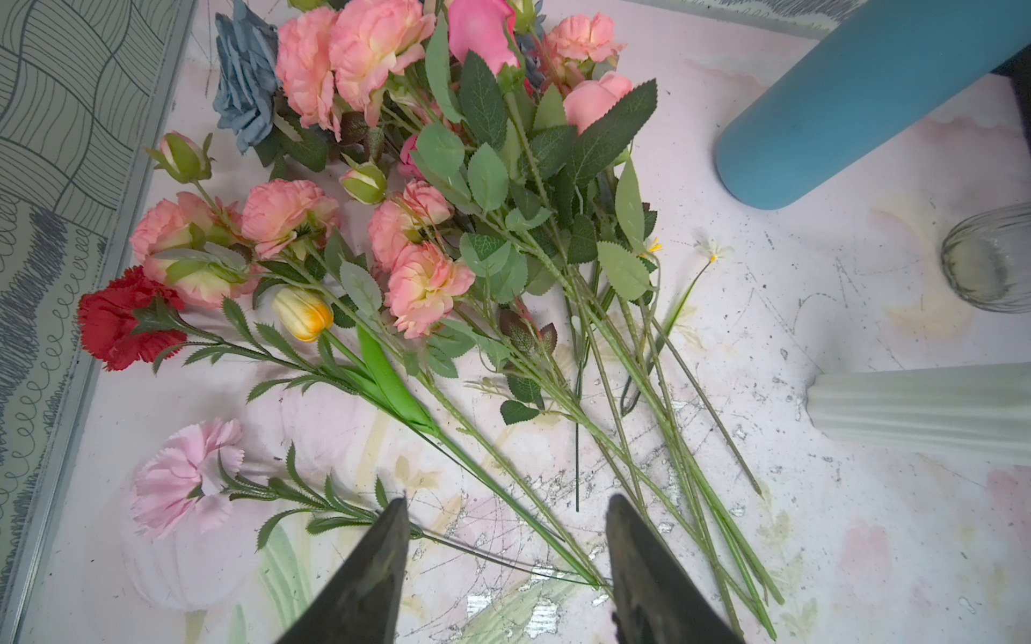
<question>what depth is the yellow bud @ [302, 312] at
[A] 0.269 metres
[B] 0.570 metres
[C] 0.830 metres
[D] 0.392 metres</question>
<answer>[A]</answer>
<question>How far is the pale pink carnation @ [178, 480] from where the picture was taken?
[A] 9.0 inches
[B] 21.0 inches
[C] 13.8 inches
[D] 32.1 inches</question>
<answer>[A]</answer>
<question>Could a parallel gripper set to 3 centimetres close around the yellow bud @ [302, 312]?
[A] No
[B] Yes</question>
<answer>[A]</answer>
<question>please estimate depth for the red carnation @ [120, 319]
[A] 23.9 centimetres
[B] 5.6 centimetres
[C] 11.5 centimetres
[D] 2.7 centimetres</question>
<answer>[A]</answer>
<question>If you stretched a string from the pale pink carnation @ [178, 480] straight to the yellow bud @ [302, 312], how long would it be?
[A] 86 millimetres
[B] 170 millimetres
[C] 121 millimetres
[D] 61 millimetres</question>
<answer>[C]</answer>
